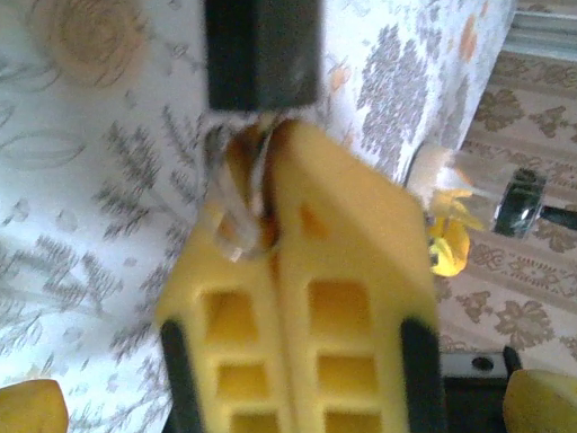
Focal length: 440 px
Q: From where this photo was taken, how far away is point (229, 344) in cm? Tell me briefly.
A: It's about 7.4 centimetres away.
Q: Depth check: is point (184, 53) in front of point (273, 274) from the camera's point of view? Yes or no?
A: no
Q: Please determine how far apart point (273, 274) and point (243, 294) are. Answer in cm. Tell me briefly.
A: The distance is about 0.9 centimetres.
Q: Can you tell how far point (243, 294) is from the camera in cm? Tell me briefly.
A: Roughly 7.6 centimetres from the viewpoint.
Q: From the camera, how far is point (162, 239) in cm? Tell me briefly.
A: Point (162, 239) sits about 15.0 centimetres away.
